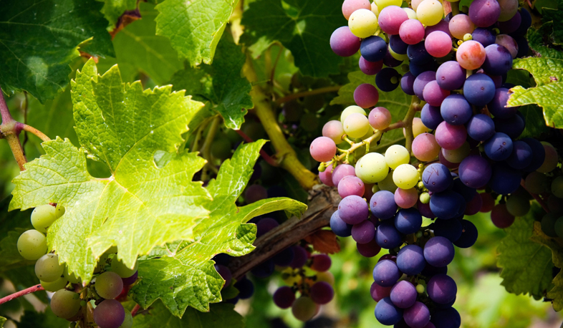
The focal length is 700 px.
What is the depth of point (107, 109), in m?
0.312
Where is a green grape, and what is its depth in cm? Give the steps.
Location: (372, 167)
Edge pixels: (356, 173), (386, 163)
Size in the image = √((386 − 356)² + (173 − 163)²) = 32 px
True size ≈ 1.4 cm
Depth = focal length × true size / size in the image = 700 × 1.4 / 32 = 30.6 cm
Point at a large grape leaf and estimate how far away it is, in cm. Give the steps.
Location: (132, 169)
Edge pixels: (80, 276), (149, 89)
Size in the image = √((149 − 80)² + (276 − 89)²) = 199 px
True size ≈ 8.8 cm
Depth = focal length × true size / size in the image = 700 × 8.8 / 199 = 31.0 cm
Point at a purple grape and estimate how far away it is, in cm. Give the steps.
Location: (455, 109)
Edge pixels: (443, 100), (468, 119)
Size in the image = √((468 − 443)² + (119 − 100)²) = 31 px
True size ≈ 1.3 cm
Depth = focal length × true size / size in the image = 700 × 1.3 / 31 = 29.4 cm
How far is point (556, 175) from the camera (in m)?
0.329
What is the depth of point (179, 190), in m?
0.296
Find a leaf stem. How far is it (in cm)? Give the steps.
Location: (308, 94)
Edge pixels: (276, 101), (341, 86)
Size in the image = √((341 − 276)² + (101 − 86)²) = 67 px
True size ≈ 4.0 cm
Depth = focal length × true size / size in the image = 700 × 4.0 / 67 = 41.8 cm
